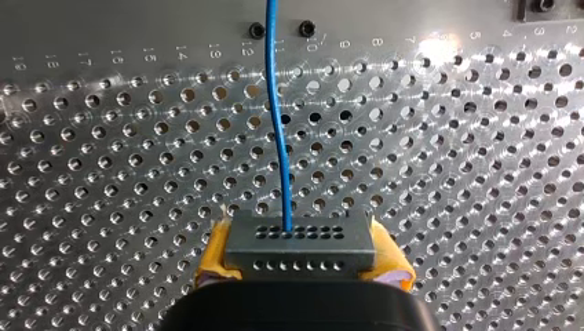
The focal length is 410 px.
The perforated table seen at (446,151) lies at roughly 27.9 centimetres from the camera.
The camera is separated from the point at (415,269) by 30.7 centimetres.
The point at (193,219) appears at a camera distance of 29.0 centimetres.
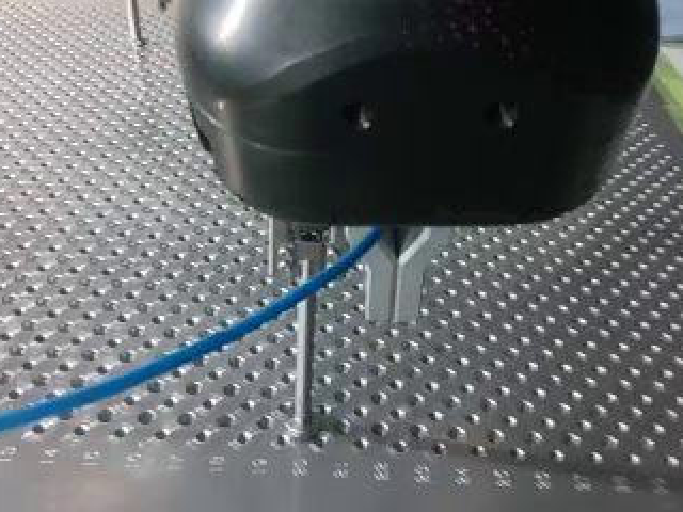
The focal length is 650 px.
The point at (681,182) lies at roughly 55.6 centimetres from the camera.
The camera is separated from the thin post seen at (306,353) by 29.5 centimetres.
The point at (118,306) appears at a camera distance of 39.1 centimetres.
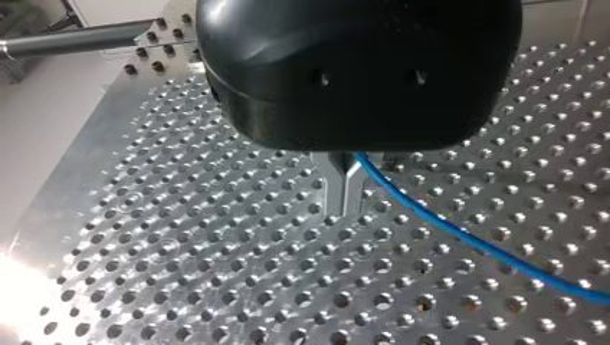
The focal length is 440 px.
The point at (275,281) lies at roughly 23.6 centimetres from the camera.
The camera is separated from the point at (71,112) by 175.2 centimetres.
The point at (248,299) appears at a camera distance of 23.2 centimetres.
